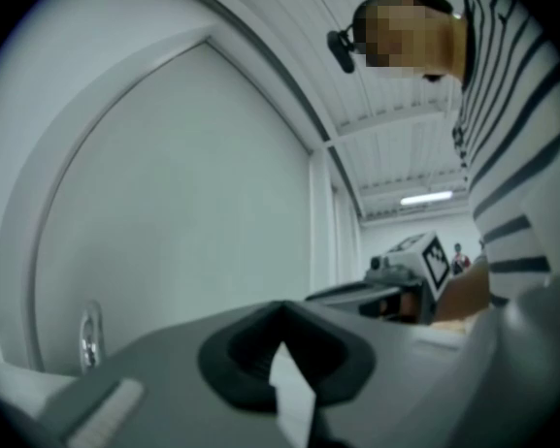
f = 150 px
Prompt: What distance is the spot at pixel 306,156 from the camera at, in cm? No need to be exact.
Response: 155 cm.

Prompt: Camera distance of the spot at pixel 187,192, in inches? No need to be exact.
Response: 19 in.

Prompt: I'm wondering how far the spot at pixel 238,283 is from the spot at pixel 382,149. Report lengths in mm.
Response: 2361 mm.

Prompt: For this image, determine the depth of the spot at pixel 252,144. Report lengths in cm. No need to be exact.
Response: 84 cm.

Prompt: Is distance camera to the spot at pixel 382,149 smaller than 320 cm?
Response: Yep.

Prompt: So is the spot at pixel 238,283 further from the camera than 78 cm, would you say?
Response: Nope.

